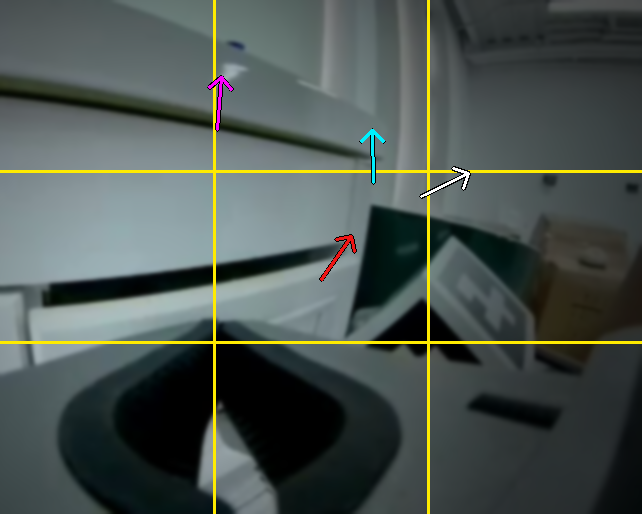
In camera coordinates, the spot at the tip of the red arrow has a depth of 34.8 centimeters.
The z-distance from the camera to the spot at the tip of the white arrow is 334.3 centimeters.
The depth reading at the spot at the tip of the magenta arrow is 13.1 centimeters.
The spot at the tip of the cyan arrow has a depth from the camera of 30.8 centimeters.
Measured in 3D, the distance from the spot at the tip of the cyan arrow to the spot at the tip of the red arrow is 12.5 centimeters.
